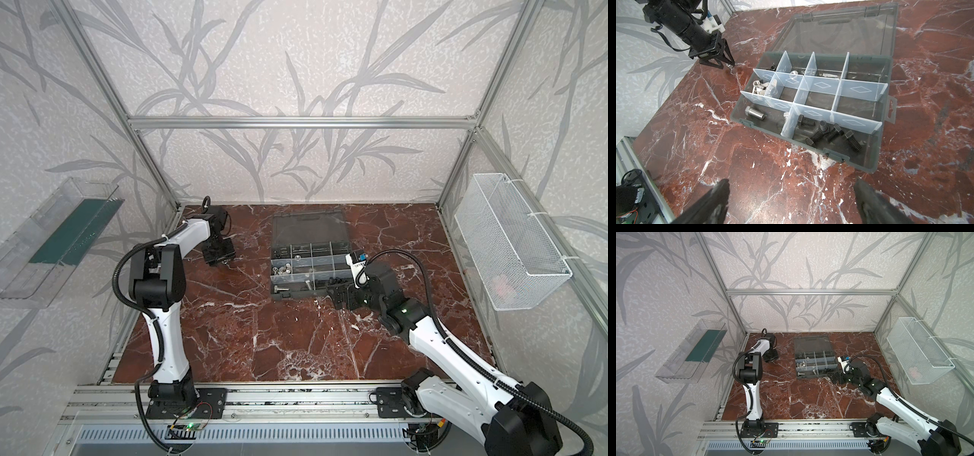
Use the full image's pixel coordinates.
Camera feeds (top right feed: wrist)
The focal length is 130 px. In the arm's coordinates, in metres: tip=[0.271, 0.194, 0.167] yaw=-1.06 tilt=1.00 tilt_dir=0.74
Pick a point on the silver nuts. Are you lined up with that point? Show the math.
Silver nuts: at (759, 87)
Spot straight below the gripper: (818, 184)
Gap right in the picture ~ -0.118 m
Gap up in the picture ~ 0.205 m
Picture right, in the arm's axes = (cos(yaw), sin(yaw)) = (cos(-1.06), sin(-1.06)) = (0.489, -0.872)
Picture up, in the arm's axes = (-sin(yaw), cos(yaw)) = (0.872, 0.489)
Move = gap right * picture right + gap up * picture up = -0.118 * (0.489, -0.872) + 0.205 * (0.872, 0.489) = (0.121, 0.203) m
Target = tip + move = (0.271, 0.194) + (0.121, 0.203) = (0.392, 0.397) m
Length of the move = sqrt(0.121**2 + 0.203**2) = 0.236 m
Lined up (within 0.02 m)? 0.236 >= 0.02, so no
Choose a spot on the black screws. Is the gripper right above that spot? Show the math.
Black screws: at (830, 134)
Spot straight below the gripper: (818, 184)
Gap right in the picture ~ 0.035 m
Gap up in the picture ~ 0.079 m
Picture right, in the arm's axes = (cos(yaw), sin(yaw)) = (cos(-1.06), sin(-1.06)) = (0.489, -0.872)
Picture up, in the arm's axes = (-sin(yaw), cos(yaw)) = (0.872, 0.489)
Move = gap right * picture right + gap up * picture up = 0.035 * (0.489, -0.872) + 0.079 * (0.872, 0.489) = (0.086, 0.008) m
Target = tip + move = (0.271, 0.194) + (0.086, 0.008) = (0.357, 0.202) m
Length of the move = sqrt(0.086**2 + 0.008**2) = 0.086 m
Lined up (within 0.02 m)? 0.086 >= 0.02, so no
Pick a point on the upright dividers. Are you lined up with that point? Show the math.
Upright dividers: at (821, 85)
Spot straight below the gripper: (818, 184)
Gap right in the picture ~ 0.032 m
Gap up in the picture ~ 0.176 m
Picture right, in the arm's axes = (cos(yaw), sin(yaw)) = (cos(-1.06), sin(-1.06)) = (0.489, -0.872)
Picture up, in the arm's axes = (-sin(yaw), cos(yaw)) = (0.872, 0.489)
Move = gap right * picture right + gap up * picture up = 0.032 * (0.489, -0.872) + 0.176 * (0.872, 0.489) = (0.169, 0.058) m
Target = tip + move = (0.271, 0.194) + (0.169, 0.058) = (0.440, 0.252) m
Length of the move = sqrt(0.169**2 + 0.058**2) = 0.179 m
Lined up (within 0.02 m)? 0.179 >= 0.02, so no
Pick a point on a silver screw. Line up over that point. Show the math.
Silver screw: at (754, 113)
Spot straight below the gripper: (818, 184)
Gap right in the picture ~ -0.139 m
Gap up in the picture ~ 0.148 m
Picture right, in the arm's axes = (cos(yaw), sin(yaw)) = (cos(-1.06), sin(-1.06)) = (0.489, -0.872)
Picture up, in the arm's axes = (-sin(yaw), cos(yaw)) = (0.872, 0.489)
Move = gap right * picture right + gap up * picture up = -0.139 * (0.489, -0.872) + 0.148 * (0.872, 0.489) = (0.061, 0.194) m
Target = tip + move = (0.271, 0.194) + (0.061, 0.194) = (0.332, 0.388) m
Length of the move = sqrt(0.061**2 + 0.194**2) = 0.203 m
Lined up before the move (within 0.02 m)? 0.203 >= 0.02, so no
